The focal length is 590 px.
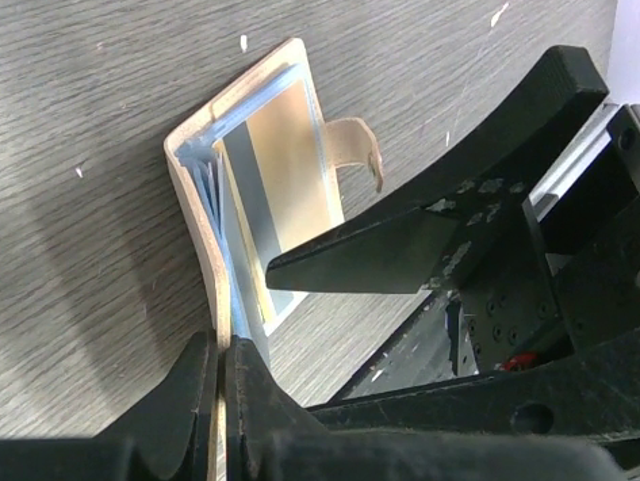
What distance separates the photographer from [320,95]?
255 millimetres

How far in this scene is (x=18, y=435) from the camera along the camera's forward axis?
0.169 meters

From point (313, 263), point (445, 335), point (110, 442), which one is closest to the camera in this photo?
point (110, 442)

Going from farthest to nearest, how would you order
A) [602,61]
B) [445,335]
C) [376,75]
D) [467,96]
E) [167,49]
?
[602,61] → [445,335] → [467,96] → [376,75] → [167,49]

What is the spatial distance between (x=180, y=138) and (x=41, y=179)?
50 millimetres

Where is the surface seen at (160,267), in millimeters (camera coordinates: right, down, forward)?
(-56, 9, 199)

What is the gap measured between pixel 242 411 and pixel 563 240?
14.4cm

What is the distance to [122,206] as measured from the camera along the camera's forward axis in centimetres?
18.0

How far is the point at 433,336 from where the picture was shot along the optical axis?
0.415m

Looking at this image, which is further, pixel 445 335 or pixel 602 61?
pixel 602 61

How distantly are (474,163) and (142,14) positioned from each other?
0.362ft

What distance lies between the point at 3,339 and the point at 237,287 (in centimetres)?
9.0

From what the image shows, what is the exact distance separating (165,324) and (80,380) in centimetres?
3.7

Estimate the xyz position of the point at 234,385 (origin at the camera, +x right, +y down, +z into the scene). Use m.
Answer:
(-0.015, 0.026, 0.103)

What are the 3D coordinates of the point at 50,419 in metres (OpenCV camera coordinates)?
(-0.085, 0.057, 0.172)

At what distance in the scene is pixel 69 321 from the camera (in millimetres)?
172

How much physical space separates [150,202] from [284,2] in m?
0.095

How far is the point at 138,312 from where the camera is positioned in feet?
0.636

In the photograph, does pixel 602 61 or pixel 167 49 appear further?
pixel 602 61

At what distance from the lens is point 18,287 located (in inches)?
6.12

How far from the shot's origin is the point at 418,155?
0.342 metres

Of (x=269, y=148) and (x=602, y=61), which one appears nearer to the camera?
(x=269, y=148)

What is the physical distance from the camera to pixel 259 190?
22.3cm
